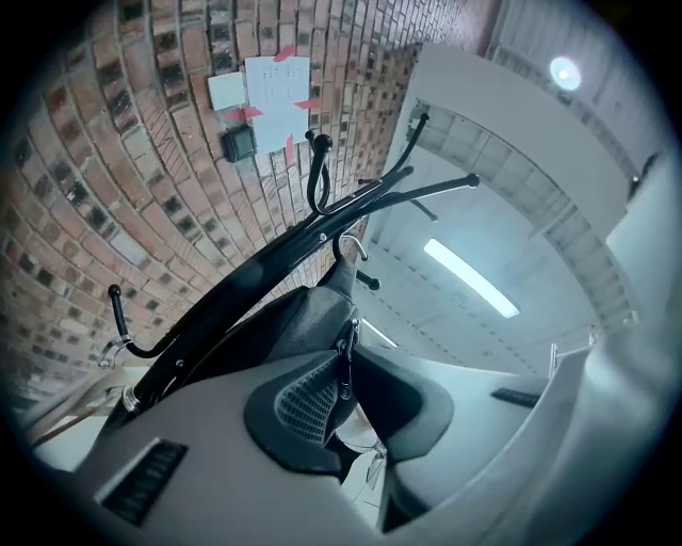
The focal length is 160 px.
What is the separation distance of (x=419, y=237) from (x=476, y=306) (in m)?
1.326

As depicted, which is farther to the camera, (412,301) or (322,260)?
(412,301)

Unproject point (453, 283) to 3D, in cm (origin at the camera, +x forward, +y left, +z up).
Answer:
(193.8, -150.5, -16.2)

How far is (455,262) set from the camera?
4.155 ft

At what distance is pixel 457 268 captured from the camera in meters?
1.274

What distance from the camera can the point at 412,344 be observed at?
394.0 centimetres

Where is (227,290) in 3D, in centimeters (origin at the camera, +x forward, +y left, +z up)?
(15.8, 13.0, -2.2)

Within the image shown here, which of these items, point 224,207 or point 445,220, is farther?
point 445,220

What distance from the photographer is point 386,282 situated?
300.1 centimetres

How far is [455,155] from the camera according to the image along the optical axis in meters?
1.014

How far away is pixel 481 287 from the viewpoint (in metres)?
1.207

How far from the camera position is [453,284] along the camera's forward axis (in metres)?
1.950

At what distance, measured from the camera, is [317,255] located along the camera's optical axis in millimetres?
1231

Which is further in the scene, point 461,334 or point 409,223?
point 461,334

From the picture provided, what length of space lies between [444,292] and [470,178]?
2.440m

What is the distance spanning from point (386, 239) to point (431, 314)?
5.388ft

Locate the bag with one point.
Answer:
(293, 325)

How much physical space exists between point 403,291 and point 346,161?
2526 millimetres
